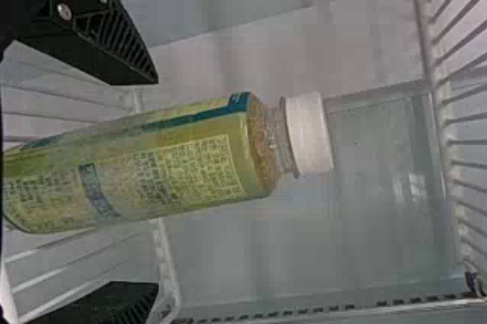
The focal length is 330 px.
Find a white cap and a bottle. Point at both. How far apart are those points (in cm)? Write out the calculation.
White cap: at (304, 109), depth ~ 15.3 cm
Bottle: at (199, 156), depth ~ 15.1 cm
Difference in the image plane ~ 5.3 cm
Depth difference = 15.3 - 15.1 = 0.2 cm
Straight-line distance = sqrt(difference in the image plane**2 + depth difference**2) = sqrt(5.3**2 + 0.2**2) = 5.3 cm
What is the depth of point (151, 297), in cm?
16.1
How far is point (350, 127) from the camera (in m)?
0.32
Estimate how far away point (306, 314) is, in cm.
29.4
